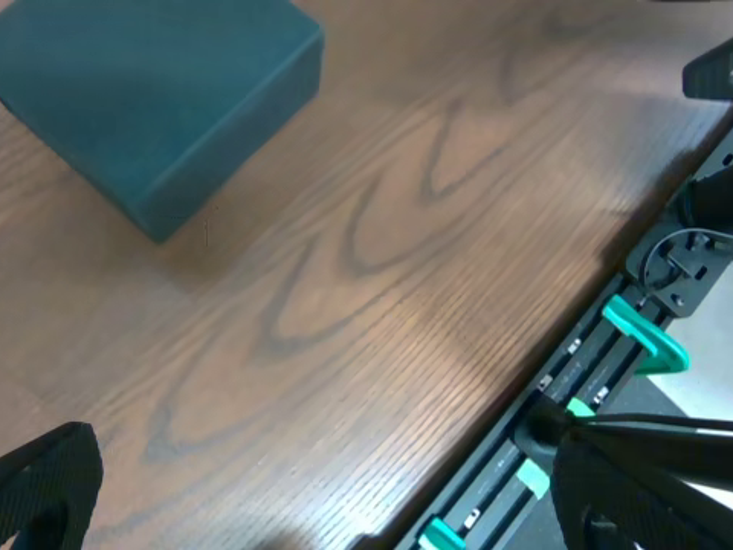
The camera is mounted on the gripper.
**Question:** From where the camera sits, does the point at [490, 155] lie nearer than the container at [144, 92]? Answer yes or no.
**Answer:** No

